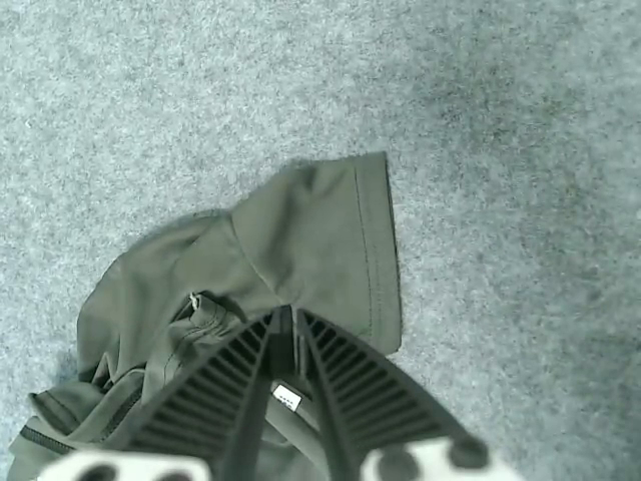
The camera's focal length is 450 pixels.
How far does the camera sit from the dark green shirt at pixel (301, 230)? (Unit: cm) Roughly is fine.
26 cm
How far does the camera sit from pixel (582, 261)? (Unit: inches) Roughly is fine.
10 in
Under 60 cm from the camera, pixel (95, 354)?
yep
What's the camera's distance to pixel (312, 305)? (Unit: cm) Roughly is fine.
26 cm
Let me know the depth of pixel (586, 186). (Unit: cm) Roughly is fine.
24 cm
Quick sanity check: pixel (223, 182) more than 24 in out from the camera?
nope
